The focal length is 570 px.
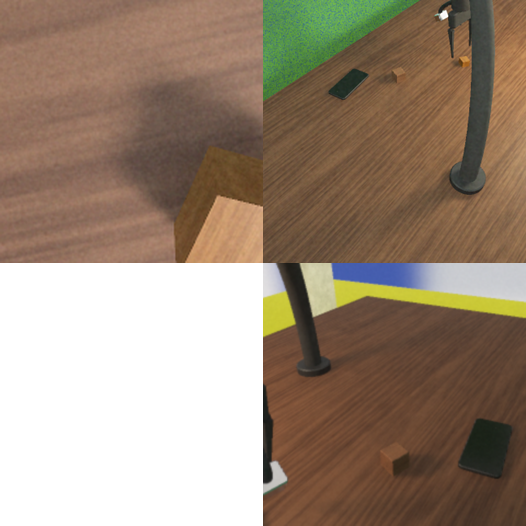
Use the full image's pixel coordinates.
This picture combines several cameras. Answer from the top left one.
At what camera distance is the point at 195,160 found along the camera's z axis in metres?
0.16

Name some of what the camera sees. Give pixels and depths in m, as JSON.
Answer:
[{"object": "block", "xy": [241, 223], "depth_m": 0.144}]

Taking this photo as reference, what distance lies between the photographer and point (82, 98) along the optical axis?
152mm

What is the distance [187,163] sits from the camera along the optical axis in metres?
0.16

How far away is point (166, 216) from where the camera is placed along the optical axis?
17.3cm
